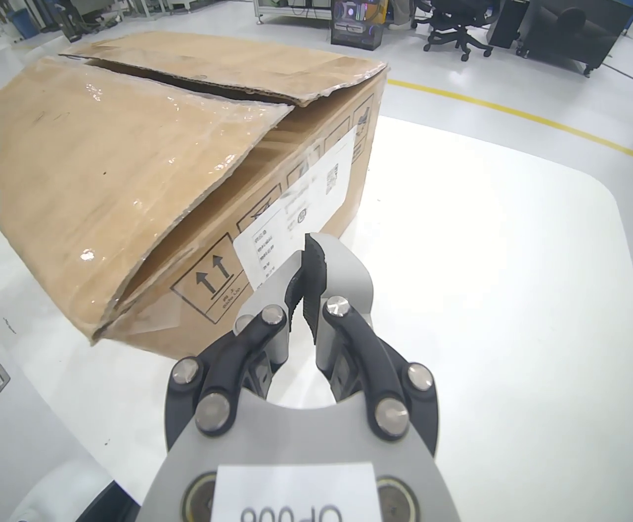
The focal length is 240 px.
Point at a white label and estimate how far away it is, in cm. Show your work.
Position in the image: (333, 492)
Opposite edges: (214, 492), (377, 492)
Size in the image = 377 - 214 = 163 px
True size ≈ 3.5 cm
Depth = focal length * true size / size in the image = 240 * 3.5 / 163 = 5.2 cm
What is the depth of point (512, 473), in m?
0.167
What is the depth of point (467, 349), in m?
0.218
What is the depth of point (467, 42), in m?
2.089
